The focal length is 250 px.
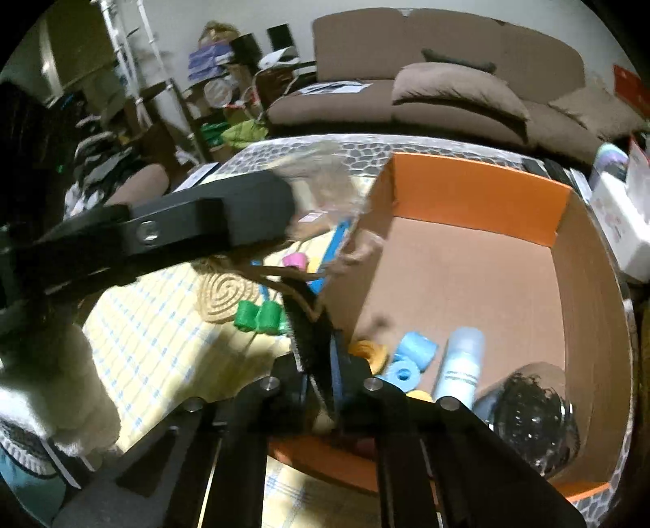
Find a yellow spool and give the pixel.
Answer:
(368, 351)

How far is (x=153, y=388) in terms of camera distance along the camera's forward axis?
22.1 centimetres

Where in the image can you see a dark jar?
(528,410)

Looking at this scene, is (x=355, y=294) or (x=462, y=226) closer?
(x=355, y=294)

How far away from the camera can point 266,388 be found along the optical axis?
76 mm

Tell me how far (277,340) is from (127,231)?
0.21 meters

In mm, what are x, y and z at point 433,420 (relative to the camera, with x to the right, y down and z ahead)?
(35, 46, 60)

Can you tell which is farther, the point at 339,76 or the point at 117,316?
the point at 339,76

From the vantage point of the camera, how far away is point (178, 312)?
287 mm

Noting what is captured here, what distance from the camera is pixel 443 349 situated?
19.5 centimetres

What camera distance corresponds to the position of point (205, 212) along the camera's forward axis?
5.3cm

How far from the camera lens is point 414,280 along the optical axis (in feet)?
0.81

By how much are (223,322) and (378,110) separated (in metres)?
0.95

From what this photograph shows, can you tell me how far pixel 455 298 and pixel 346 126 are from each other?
947 mm

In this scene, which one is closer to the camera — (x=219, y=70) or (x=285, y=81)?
(x=285, y=81)

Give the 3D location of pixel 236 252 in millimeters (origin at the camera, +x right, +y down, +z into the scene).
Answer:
(-23, -5, 66)

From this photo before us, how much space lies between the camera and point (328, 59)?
1152mm

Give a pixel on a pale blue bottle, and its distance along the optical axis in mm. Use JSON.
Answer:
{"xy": [461, 364], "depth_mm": 154}

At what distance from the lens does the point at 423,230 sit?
0.29 m

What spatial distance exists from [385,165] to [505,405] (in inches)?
9.71
